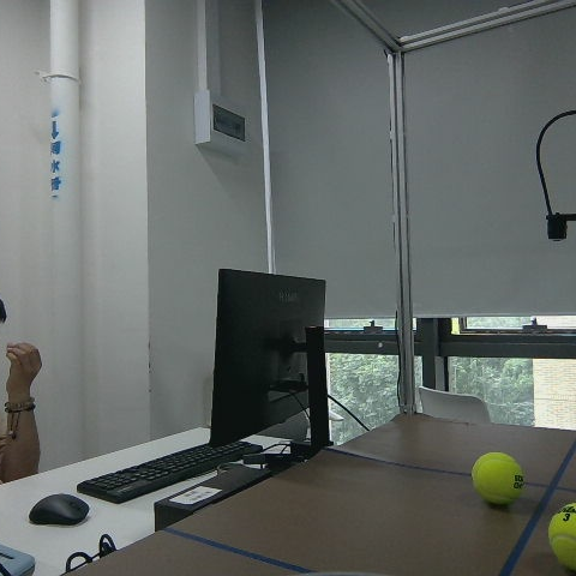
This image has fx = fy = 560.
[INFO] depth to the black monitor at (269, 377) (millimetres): 1142
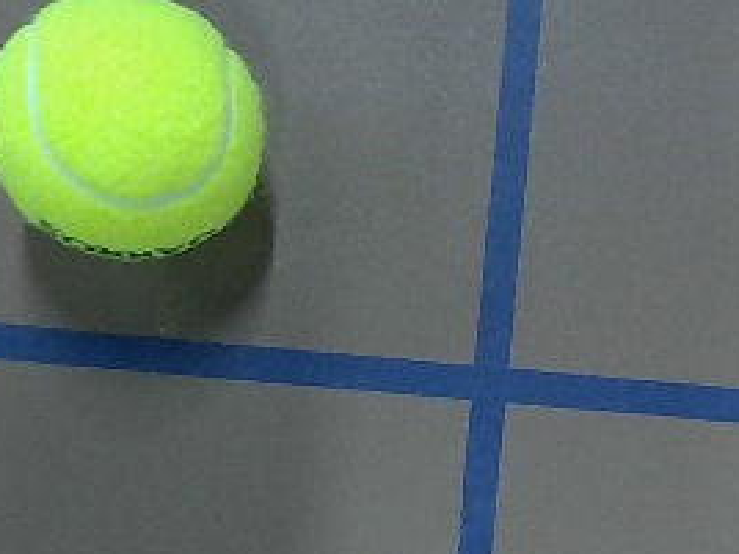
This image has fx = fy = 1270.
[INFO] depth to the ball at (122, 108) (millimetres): 300
